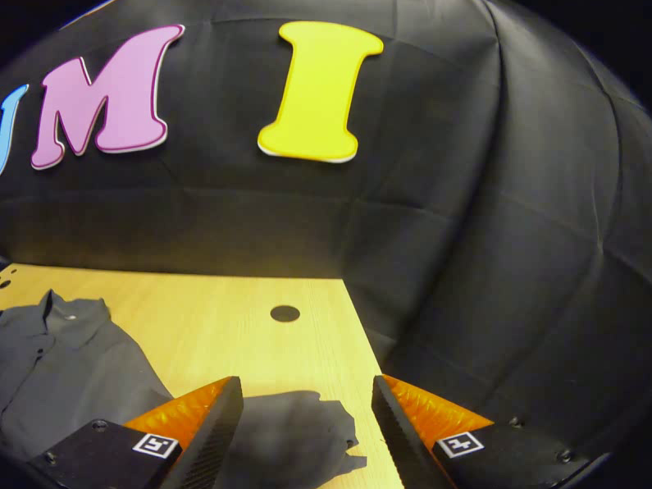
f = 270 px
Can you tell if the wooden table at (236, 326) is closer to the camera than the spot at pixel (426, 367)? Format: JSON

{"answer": true}

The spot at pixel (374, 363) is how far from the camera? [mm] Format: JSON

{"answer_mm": 341}

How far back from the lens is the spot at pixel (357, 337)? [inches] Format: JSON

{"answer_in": 15.4}

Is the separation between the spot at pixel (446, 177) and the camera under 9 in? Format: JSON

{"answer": false}

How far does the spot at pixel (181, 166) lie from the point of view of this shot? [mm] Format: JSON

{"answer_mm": 377}

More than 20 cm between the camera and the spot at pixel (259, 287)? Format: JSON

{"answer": true}

